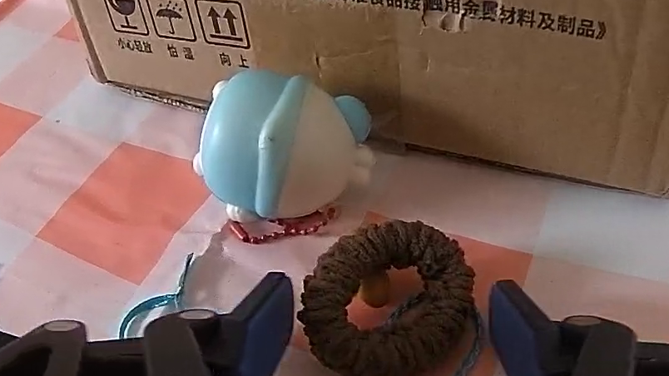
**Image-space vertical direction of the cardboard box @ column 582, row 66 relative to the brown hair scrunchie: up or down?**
up

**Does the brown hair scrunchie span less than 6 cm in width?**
yes

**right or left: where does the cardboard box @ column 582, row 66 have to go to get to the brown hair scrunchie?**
left

